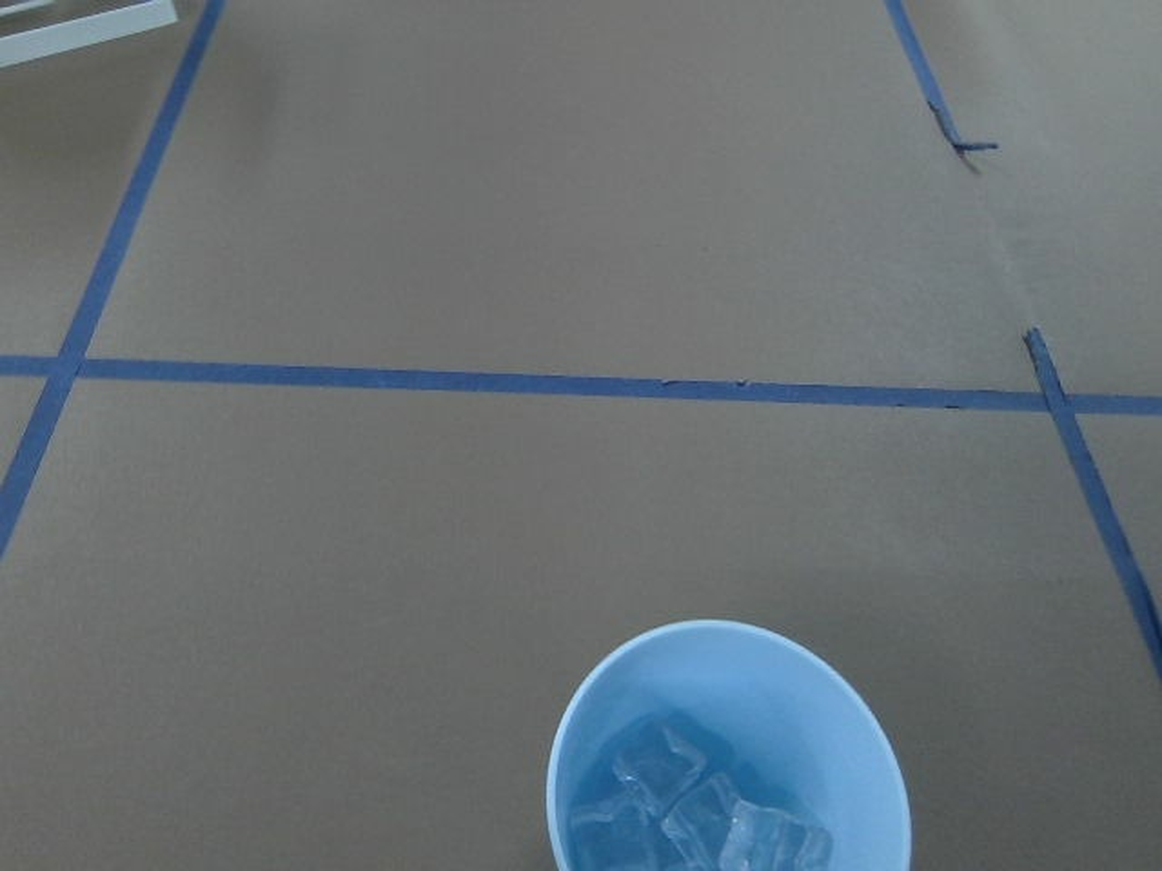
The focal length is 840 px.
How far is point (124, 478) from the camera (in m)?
0.303
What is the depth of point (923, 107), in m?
0.466
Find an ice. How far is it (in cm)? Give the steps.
Pixel: (659, 763)
Opposite edges: (629, 737), (683, 791)
Apparent span = sqrt((683 - 629)^2 + (791 - 737)^2) = 76 px
Physical span: about 2.1 cm
Distance = focal length * physical span / apparent span = 840 * 2.1 / 76 = 23.2 cm
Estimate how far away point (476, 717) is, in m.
0.266
